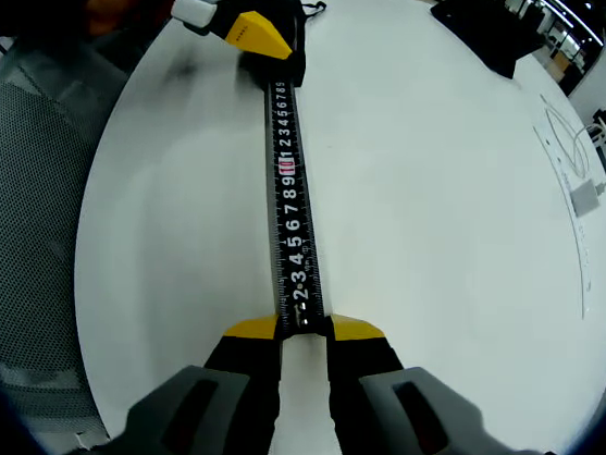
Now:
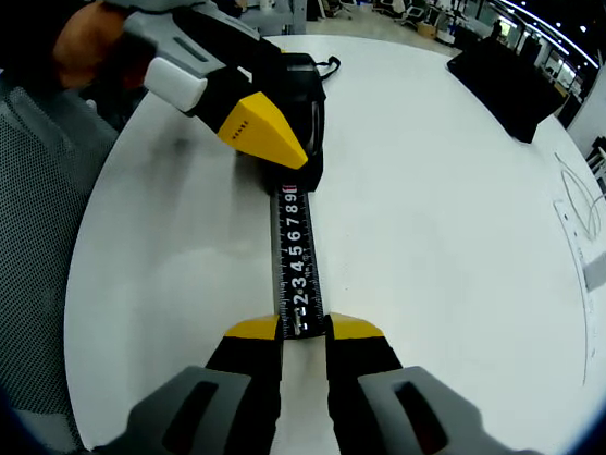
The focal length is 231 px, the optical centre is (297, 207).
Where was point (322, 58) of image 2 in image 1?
[309, 1]
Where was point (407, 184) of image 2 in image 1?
[384, 85]
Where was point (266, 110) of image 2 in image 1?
[259, 20]
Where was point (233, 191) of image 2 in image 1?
[237, 92]
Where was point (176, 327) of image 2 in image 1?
[187, 195]
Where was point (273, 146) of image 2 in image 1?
[265, 43]
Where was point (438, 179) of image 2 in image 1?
[413, 85]
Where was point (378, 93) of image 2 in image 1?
[360, 26]
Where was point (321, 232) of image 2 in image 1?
[310, 112]
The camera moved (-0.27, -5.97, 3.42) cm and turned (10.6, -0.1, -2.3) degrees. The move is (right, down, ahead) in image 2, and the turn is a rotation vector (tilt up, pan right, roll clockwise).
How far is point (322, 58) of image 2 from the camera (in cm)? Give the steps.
Match in image 1: (309, 1)
Lens distortion: too large to triangulate
Depth ≈ 31.2 cm
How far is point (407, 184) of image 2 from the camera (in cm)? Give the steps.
Match in image 1: (384, 85)
Lens distortion: too large to triangulate
Depth ≈ 17.8 cm
